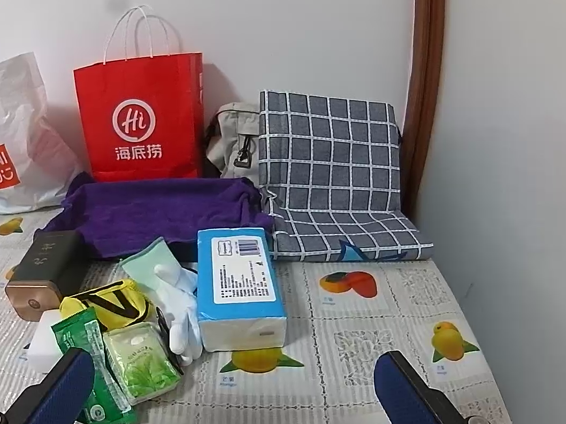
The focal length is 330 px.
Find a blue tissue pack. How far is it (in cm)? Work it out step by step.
Location: (241, 311)
Opposite edges: (197, 290), (277, 287)
Apparent size = √((277 - 197)² + (290 - 287)²) = 80 px
Real size ≈ 8.6 cm
Distance from the camera = focal length · real size / apparent size = 330 · 8.6 / 80 = 35.5 cm
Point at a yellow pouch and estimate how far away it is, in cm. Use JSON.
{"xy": [119, 304], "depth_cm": 37.1}
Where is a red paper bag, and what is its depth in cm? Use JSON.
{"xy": [140, 106], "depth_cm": 54.2}
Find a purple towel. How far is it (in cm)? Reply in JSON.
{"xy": [119, 220], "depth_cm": 55.9}
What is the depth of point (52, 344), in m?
0.306
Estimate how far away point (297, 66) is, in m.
0.611
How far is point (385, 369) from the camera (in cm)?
9.6
